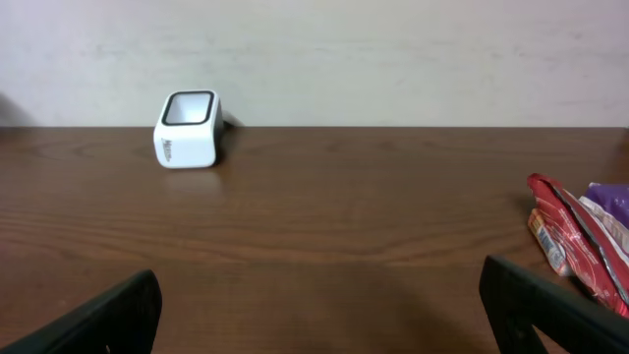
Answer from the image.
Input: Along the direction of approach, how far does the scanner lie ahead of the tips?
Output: approx. 36.8 centimeters
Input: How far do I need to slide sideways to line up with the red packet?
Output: right: 23.8 centimeters
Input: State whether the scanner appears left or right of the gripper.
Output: left
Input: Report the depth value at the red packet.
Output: approx. 31.0 centimeters
